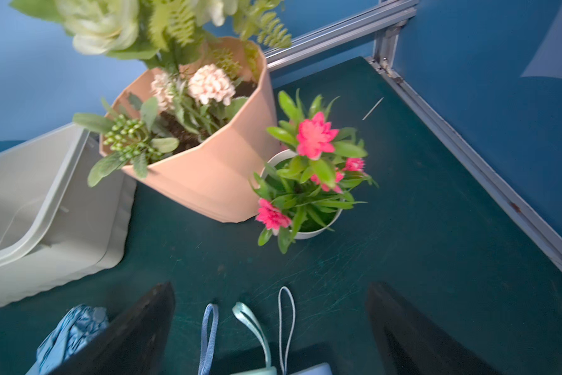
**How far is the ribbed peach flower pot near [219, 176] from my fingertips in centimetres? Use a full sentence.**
Distance from the claw tips to the ribbed peach flower pot near [219, 176] is estimated at 14.7 centimeters.

